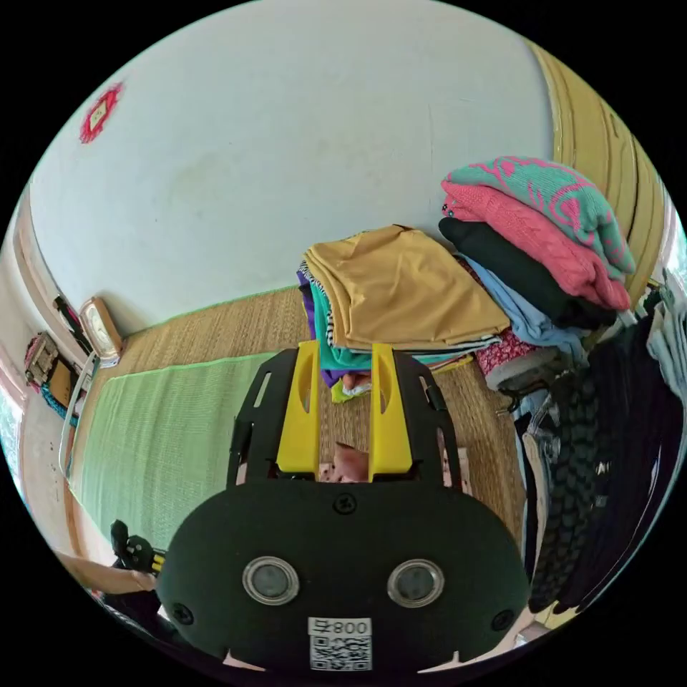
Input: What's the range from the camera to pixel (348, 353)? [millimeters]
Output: Around 254 mm.
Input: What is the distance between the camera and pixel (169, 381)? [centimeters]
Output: The depth is 46.7 cm.
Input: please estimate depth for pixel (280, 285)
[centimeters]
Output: It's about 62.8 cm away.
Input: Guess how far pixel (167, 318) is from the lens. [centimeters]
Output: 66.1 cm or so.
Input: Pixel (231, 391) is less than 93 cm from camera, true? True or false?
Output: true
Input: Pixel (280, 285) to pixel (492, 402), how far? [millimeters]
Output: 673 mm or so.
